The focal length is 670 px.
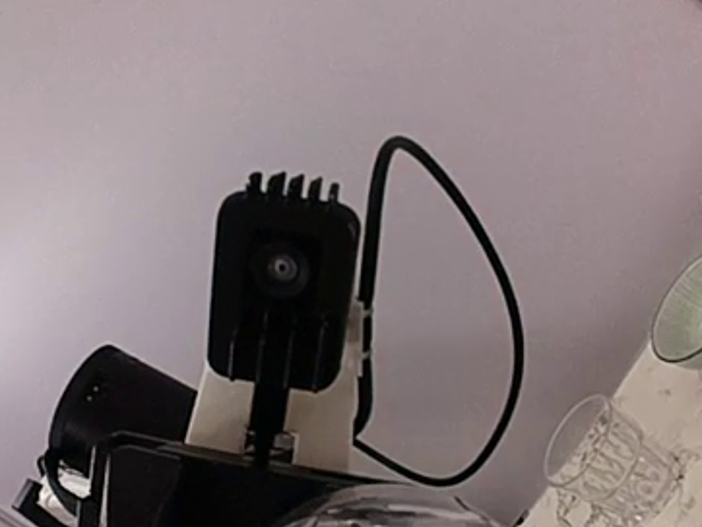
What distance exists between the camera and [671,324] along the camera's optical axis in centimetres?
54.0

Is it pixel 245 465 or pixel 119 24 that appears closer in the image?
pixel 245 465

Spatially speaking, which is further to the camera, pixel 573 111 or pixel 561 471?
pixel 573 111

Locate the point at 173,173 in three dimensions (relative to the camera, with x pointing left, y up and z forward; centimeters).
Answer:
(19.2, 9.9, 70.7)

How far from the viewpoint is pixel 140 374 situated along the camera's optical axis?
10.46 inches

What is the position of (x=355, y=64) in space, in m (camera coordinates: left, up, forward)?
(-0.004, 0.215, 0.704)

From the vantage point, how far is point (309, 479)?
0.17 meters

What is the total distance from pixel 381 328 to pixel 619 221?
0.30 meters

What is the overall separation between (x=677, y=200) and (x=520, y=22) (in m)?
0.27

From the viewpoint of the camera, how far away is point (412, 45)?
0.70m

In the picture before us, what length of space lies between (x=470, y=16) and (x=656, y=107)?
240mm

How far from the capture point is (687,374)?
0.55 m

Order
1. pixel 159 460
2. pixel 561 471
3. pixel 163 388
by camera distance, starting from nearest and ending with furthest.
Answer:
pixel 159 460 → pixel 163 388 → pixel 561 471

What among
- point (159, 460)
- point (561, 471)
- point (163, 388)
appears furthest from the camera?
point (561, 471)

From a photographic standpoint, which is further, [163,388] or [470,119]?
[470,119]

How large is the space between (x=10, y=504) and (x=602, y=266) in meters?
0.77

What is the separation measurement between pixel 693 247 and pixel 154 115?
2.078 feet

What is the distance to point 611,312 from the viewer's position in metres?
0.72

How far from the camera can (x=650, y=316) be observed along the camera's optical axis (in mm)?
724

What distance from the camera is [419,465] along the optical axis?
73.1 centimetres

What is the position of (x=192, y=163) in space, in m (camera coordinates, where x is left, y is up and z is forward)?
(0.171, 0.109, 0.706)

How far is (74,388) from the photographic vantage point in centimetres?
25.4

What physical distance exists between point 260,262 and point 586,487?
541mm
